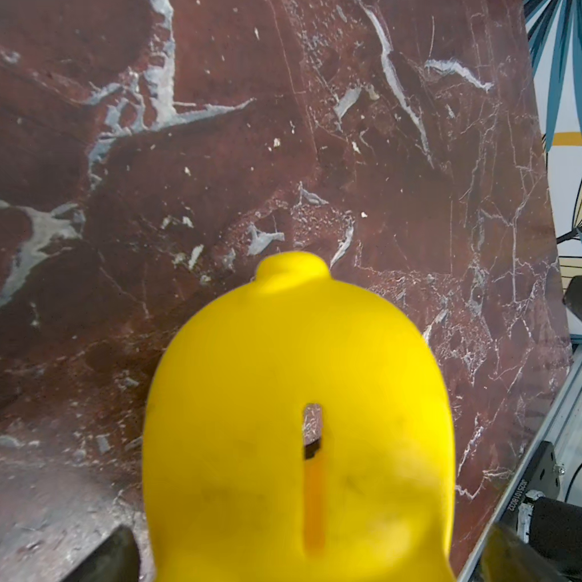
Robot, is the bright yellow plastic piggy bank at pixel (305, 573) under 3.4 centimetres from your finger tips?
yep
